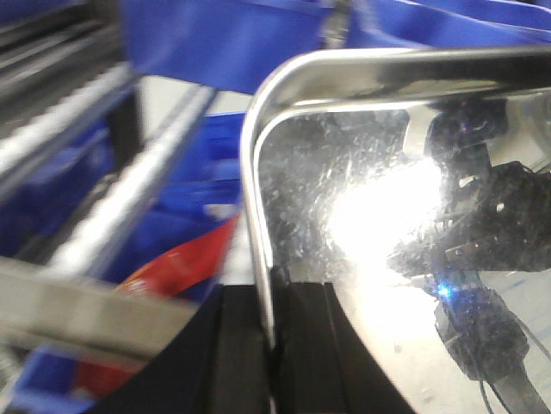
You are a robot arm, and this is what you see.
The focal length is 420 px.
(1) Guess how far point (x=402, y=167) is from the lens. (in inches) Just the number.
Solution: 6.7
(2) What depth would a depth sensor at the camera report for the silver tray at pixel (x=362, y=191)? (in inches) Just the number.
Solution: 6.4
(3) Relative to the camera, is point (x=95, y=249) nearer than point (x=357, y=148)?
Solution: No
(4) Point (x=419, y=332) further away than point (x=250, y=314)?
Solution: Yes
